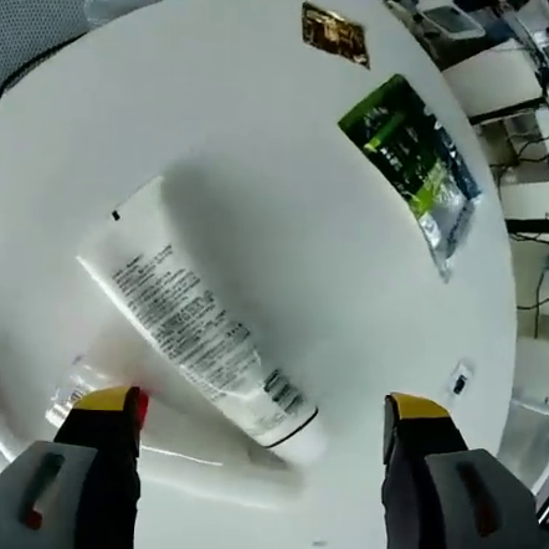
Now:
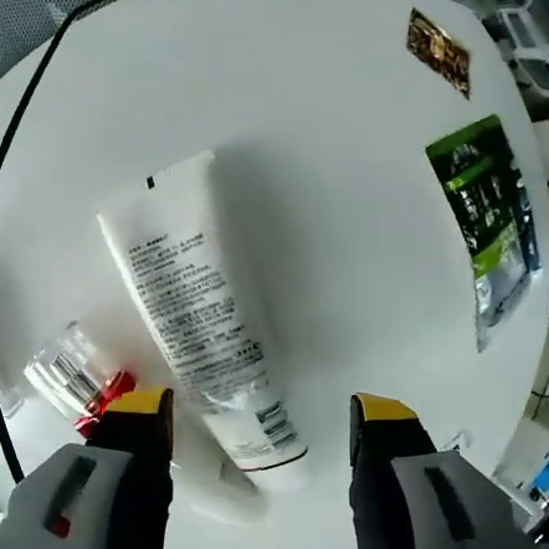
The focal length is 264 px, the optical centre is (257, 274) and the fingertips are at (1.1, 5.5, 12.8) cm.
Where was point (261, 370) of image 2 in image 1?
[252, 345]
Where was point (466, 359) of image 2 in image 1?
[436, 291]
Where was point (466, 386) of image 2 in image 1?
[447, 316]
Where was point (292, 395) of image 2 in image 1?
[288, 360]
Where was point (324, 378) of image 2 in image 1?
[311, 339]
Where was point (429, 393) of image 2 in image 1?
[412, 329]
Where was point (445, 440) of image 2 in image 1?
[447, 373]
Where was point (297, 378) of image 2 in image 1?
[287, 347]
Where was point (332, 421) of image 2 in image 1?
[337, 377]
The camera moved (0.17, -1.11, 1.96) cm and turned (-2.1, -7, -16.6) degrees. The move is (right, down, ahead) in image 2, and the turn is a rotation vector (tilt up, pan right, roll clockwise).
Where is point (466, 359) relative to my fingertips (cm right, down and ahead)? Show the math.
In image 1: (436, 291)
Lens distortion: too large to triangulate
Depth ≈ 14.6 cm
Right of the camera ≈ 16.0 cm
Down from the camera ≈ 6.5 cm
From the fingertips = (right, down, depth) - fingertips = (16.0, 6.5, 14.6) - (1.1, 5.5, 12.8) = (14.9, 1.0, 1.8) cm
Between the fingers? no
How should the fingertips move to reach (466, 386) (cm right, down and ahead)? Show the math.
In image 1: (447, 316)
Lens distortion: too large to triangulate
Depth ≈ 15.3 cm
Right of the camera ≈ 17.5 cm
Down from the camera ≈ 9.4 cm
From the fingertips = (right, down, depth) - fingertips = (17.5, 9.4, 15.3) - (1.1, 5.5, 12.8) = (16.4, 3.9, 2.5) cm
Between the fingers? no
